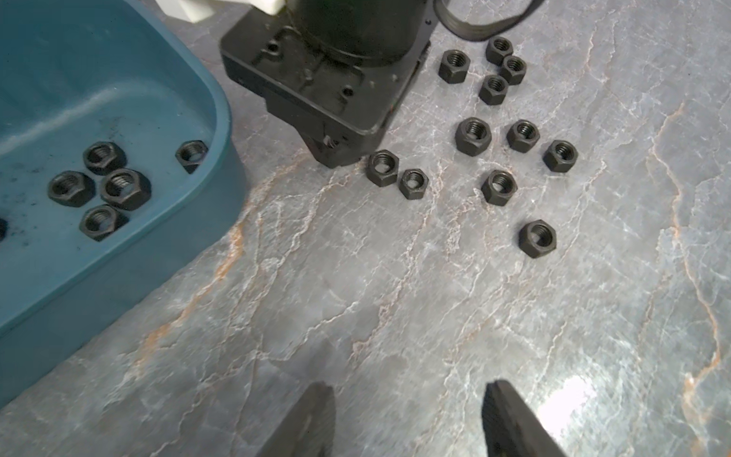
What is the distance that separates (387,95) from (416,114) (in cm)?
12.9

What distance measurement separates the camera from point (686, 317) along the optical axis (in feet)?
0.621

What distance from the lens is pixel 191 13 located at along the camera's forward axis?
6.11 inches

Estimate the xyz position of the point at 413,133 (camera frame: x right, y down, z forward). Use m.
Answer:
(0.038, -0.069, 0.242)

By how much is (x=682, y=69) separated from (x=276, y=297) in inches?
16.34

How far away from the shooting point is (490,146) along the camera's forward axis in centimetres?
23.8

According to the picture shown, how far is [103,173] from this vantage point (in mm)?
220

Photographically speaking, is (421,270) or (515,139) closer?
(421,270)

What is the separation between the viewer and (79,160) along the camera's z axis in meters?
0.227

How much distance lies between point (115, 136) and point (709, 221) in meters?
0.429

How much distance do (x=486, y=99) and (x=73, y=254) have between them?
0.951 ft

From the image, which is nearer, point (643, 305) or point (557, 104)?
point (643, 305)

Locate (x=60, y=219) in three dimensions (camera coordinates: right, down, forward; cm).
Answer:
(-17.7, -0.6, 21.2)

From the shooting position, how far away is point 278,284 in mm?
200

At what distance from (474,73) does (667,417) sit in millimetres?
261

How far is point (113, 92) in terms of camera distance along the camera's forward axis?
0.241m

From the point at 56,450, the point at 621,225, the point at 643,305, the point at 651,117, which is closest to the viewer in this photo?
the point at 56,450

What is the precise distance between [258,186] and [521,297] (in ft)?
0.604

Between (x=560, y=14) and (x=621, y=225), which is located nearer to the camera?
(x=621, y=225)

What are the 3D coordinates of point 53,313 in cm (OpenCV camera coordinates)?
(-12.2, 3.1, 14.5)

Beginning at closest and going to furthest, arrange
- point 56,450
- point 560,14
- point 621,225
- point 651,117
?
1. point 56,450
2. point 621,225
3. point 651,117
4. point 560,14

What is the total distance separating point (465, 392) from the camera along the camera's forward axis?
0.579 feet

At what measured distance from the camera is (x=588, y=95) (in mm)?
260
